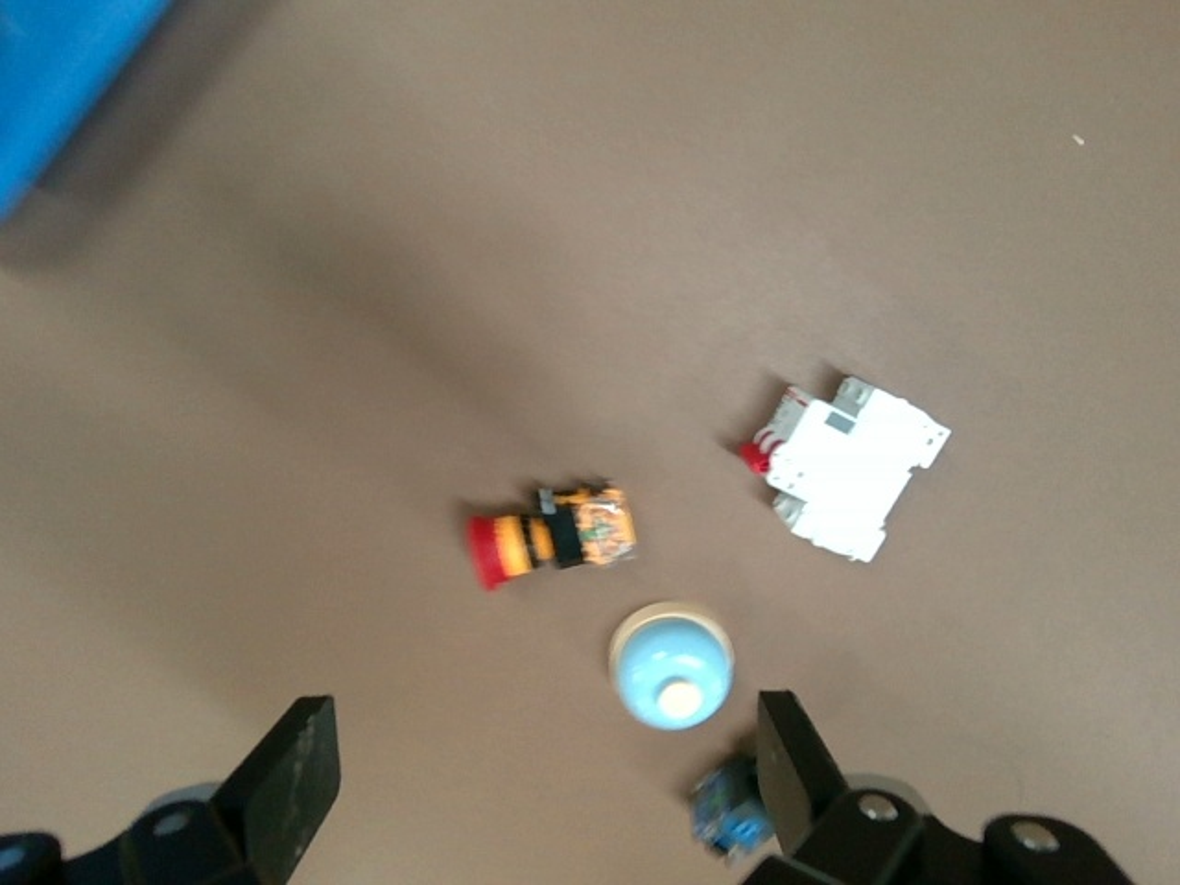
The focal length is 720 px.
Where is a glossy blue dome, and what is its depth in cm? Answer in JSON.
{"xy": [670, 653], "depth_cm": 35.4}
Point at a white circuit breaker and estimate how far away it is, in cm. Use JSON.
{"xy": [837, 460], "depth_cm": 32.7}
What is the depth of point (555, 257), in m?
0.33
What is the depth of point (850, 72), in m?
0.32
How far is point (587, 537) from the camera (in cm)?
34.1
